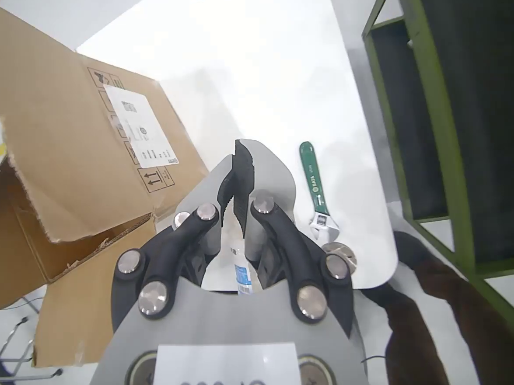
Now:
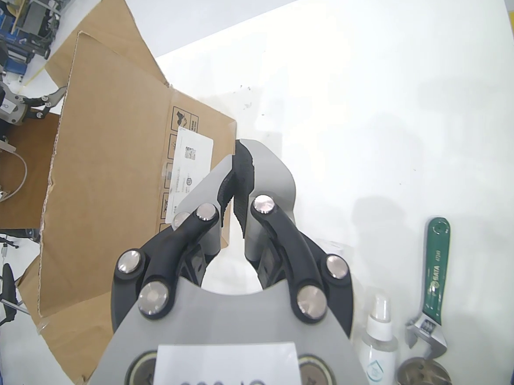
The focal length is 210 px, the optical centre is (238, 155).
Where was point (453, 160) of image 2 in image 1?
[303, 97]
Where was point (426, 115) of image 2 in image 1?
[278, 68]
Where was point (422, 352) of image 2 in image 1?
[326, 239]
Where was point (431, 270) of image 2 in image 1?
[310, 180]
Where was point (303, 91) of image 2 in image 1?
[187, 72]
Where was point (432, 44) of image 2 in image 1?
[269, 8]
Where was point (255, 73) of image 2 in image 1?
[142, 66]
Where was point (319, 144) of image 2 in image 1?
[212, 114]
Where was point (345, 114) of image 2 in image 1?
[224, 83]
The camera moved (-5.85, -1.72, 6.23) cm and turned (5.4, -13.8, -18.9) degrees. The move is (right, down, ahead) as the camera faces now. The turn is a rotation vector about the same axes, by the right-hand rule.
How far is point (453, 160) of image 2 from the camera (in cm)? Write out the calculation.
Same point in image 1: (303, 97)
Lens distortion: too large to triangulate
Depth ≈ 22.0 cm
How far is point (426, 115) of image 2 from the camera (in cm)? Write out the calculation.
Same point in image 1: (278, 68)
Lens distortion: too large to triangulate
Depth ≈ 24.2 cm
